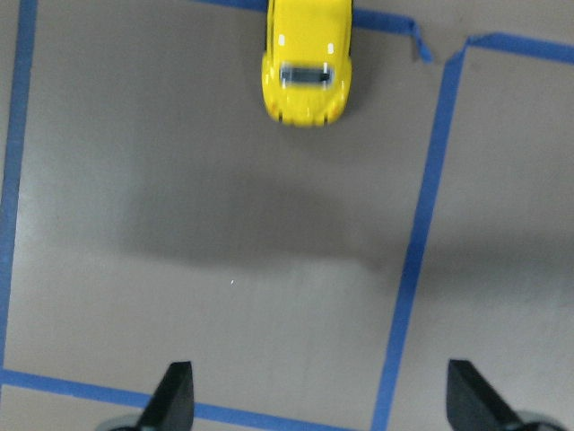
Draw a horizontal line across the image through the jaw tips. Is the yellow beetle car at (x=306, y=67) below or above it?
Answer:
Above.
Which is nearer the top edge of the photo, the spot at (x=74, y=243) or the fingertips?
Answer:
The spot at (x=74, y=243).
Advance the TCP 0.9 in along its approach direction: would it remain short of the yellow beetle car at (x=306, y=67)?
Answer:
Yes.
